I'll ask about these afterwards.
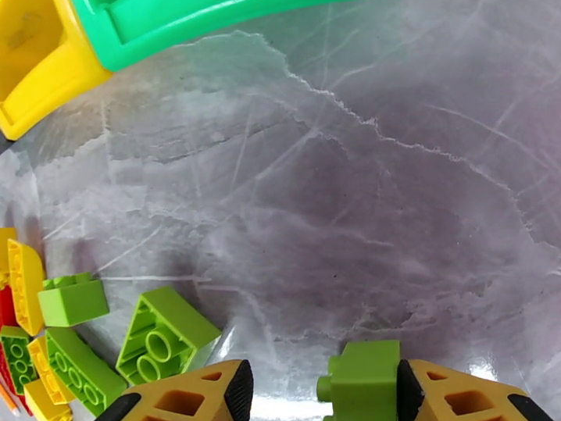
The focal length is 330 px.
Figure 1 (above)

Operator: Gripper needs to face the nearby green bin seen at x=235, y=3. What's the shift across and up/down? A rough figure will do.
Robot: 3 cm left and 10 cm up to line up with the nearby green bin seen at x=235, y=3.
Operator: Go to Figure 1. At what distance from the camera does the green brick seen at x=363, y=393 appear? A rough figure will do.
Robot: It's 8 cm away.
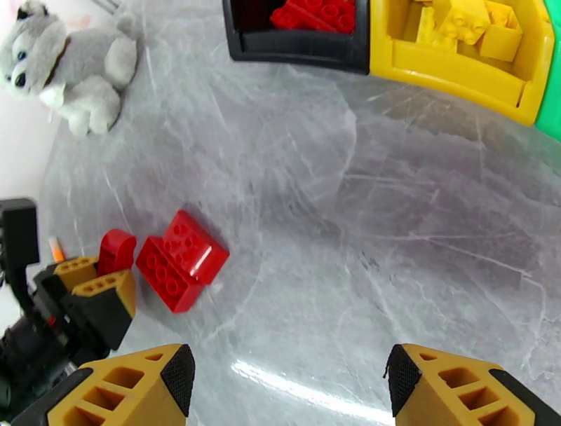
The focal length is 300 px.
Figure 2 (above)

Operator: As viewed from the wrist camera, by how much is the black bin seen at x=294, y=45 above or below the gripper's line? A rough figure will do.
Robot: Go 11 cm up.
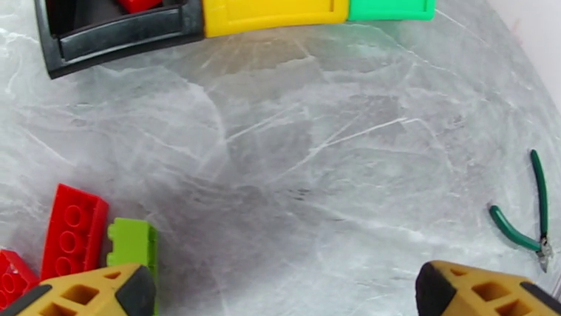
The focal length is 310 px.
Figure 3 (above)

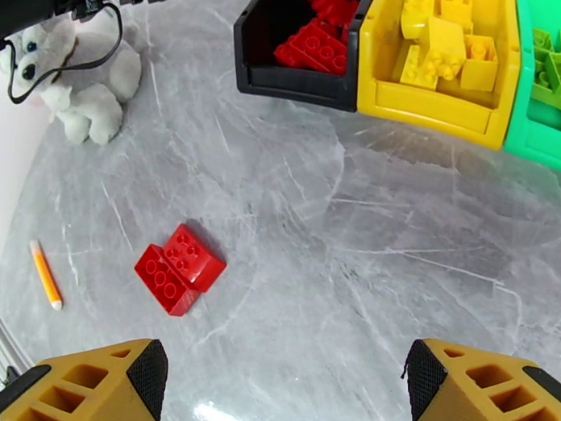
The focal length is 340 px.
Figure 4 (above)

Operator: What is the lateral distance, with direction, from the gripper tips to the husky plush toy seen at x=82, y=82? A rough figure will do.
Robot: About 25 cm left, I think.
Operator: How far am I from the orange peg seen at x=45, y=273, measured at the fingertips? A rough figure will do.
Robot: approx 43 cm
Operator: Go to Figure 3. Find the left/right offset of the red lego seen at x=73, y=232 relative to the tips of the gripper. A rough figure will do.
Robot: 13 cm left, more or less.
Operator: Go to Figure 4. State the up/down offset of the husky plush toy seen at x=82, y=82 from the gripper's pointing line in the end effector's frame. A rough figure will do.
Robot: Should be 5 cm up.
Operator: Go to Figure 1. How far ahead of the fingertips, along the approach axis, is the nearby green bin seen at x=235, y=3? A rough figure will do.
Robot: Around 5 cm to go.
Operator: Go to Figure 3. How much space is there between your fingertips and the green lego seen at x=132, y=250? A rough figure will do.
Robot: I'd put it at 10 cm.
